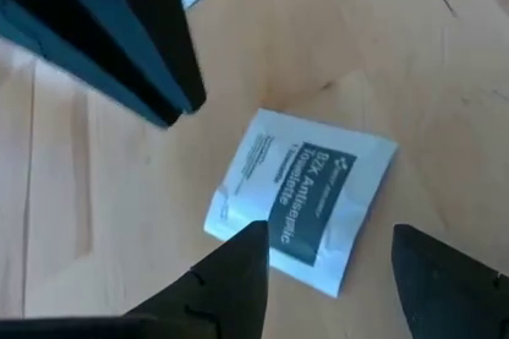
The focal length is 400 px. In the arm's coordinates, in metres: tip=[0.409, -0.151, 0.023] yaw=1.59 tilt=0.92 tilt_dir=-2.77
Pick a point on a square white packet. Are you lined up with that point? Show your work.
Square white packet: at (307, 169)
Going straight down, the gripper lands at: (343, 248)
Error right in the image ≈ -0.009 m
Error up in the image ≈ 0.027 m
Image right, in the arm's axes = (cos(yaw), sin(yaw)) = (cos(1.59), sin(1.59)) = (-0.019, 1.000)
Image up, in the arm's axes = (-sin(yaw), cos(yaw)) = (-1.000, -0.019)
Move = error right × image right + error up × image up = -0.009 × (-0.019, 1.000) + 0.027 × (-1.000, -0.019) = (-0.027, -0.010) m
Target = tip + move = (0.409, -0.151) + (-0.027, -0.010) = (0.382, -0.161) m
Distance to move = √((-0.027)² + (-0.010)²) = 0.029 m
Lined up (within 0.02 m)? 0.029 ≥ 0.02, so no
